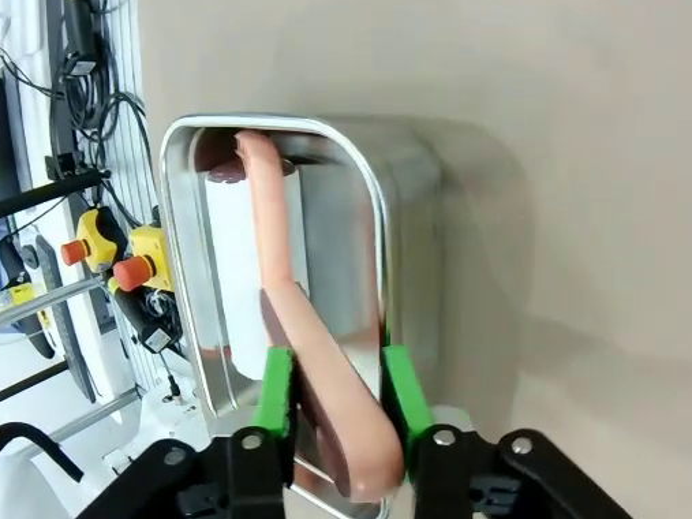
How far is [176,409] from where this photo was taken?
0.686 meters

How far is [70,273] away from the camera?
2.951ft

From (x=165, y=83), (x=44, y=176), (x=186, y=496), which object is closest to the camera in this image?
(x=186, y=496)

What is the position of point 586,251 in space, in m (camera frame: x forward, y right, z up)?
(0.164, 0.086, 0.003)

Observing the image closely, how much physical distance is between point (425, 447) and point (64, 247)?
29.76 inches

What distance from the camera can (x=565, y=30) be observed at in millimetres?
142

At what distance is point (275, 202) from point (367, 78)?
0.215 feet

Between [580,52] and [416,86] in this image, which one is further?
[416,86]

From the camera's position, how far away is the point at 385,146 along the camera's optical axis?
162 millimetres

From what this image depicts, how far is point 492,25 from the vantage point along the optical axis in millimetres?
158

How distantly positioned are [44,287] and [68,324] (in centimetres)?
17.3

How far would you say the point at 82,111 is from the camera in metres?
0.691

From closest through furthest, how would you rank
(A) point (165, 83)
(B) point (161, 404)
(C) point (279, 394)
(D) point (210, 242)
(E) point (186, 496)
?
1. (E) point (186, 496)
2. (C) point (279, 394)
3. (D) point (210, 242)
4. (A) point (165, 83)
5. (B) point (161, 404)

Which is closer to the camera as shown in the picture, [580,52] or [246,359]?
[580,52]

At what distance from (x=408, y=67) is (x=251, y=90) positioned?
0.098 meters

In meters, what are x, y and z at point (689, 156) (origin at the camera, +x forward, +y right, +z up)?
(0.129, 0.109, 0.033)

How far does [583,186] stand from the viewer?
157 millimetres

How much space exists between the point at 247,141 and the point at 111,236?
0.644 metres

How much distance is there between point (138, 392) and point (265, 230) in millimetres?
955

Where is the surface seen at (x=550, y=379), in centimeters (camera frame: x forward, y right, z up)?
(18.9, 8.4, -4.9)

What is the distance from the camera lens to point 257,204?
197 mm

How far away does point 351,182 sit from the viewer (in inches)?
8.69
